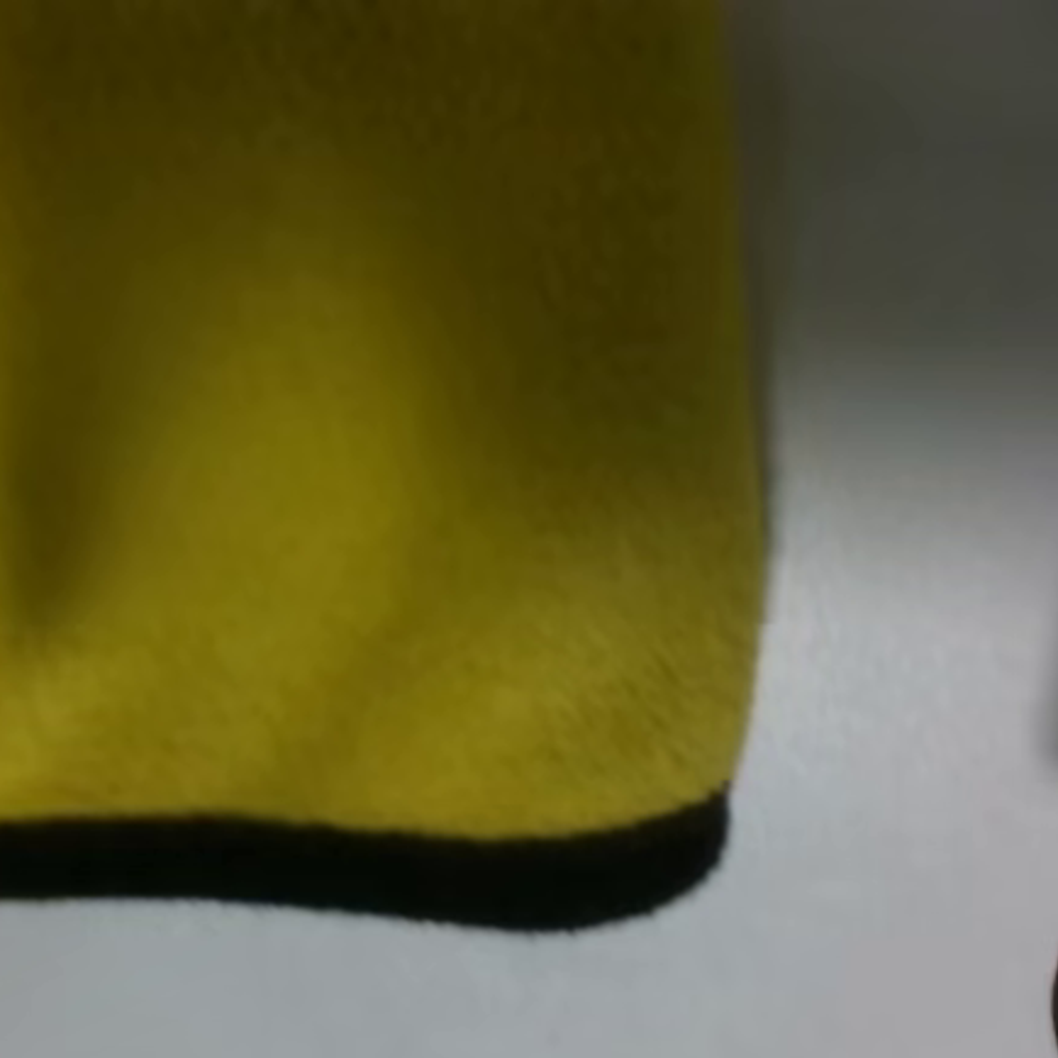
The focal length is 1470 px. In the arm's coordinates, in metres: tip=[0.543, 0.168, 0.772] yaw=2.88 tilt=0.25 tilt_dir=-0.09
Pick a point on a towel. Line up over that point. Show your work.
Towel: pixel (210, 864)
Where the gripper would land: (506, 730)
Gap right in the picture ≈ -0.036 m
Gap up in the picture ≈ -0.025 m
Picture right, in the arm's axes = (cos(yaw), sin(yaw)) = (cos(2.88), sin(2.88)) = (-0.966, 0.259)
Picture up, in the arm's axes = (-sin(yaw), cos(yaw)) = (-0.259, -0.966)
Move = gap right · picture right + gap up · picture up = -0.036 · (-0.966, 0.259) + (-0.025) · (-0.259, -0.966) = (0.041, 0.015) m
New position = tip + move = (0.543, 0.168) + (0.041, 0.015) = (0.584, 0.183) m
Distance to move = √(0.041² + 0.015²) = 0.044 m
Lined up already (within 0.02 m)? 0.044 ≥ 0.02, so no
